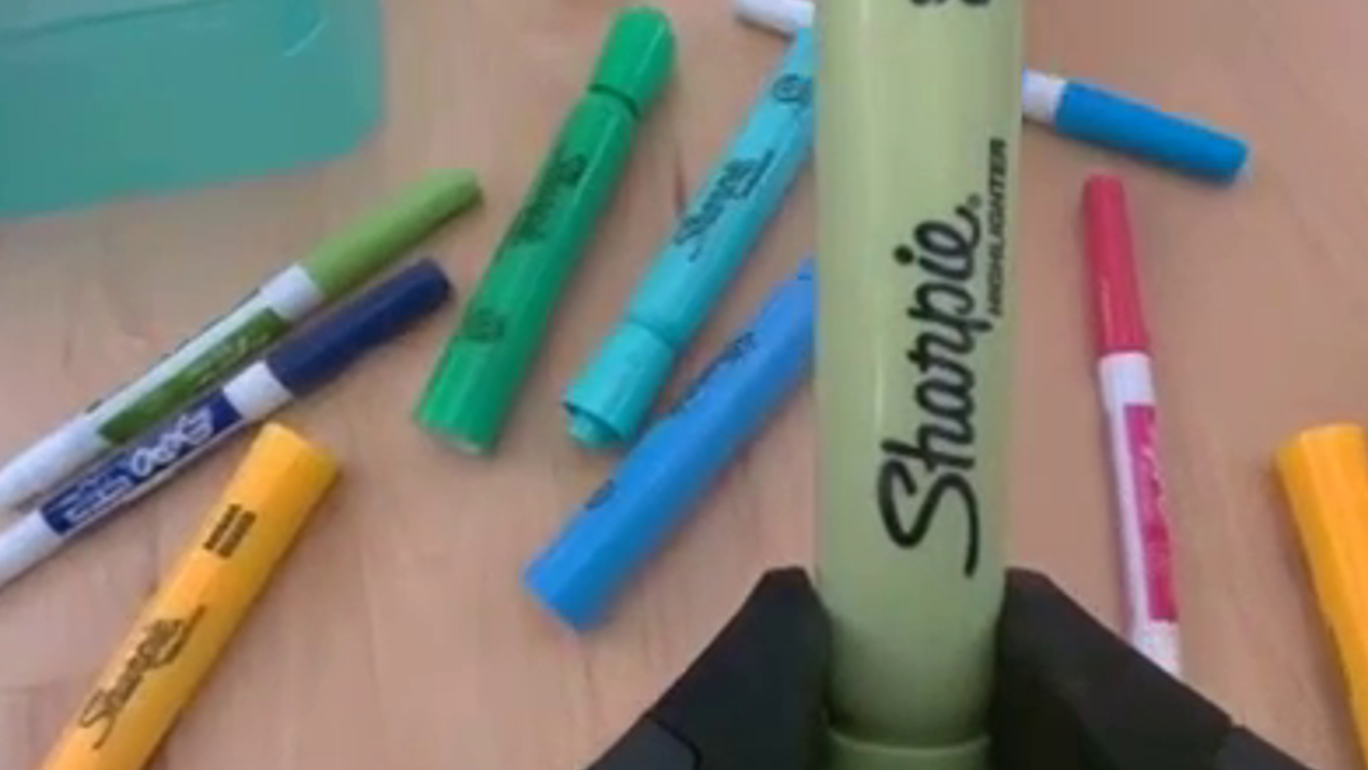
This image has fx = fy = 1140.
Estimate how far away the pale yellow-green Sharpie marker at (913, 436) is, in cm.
9.4
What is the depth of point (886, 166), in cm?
9.2
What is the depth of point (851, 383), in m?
0.10
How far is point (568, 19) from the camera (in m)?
0.31
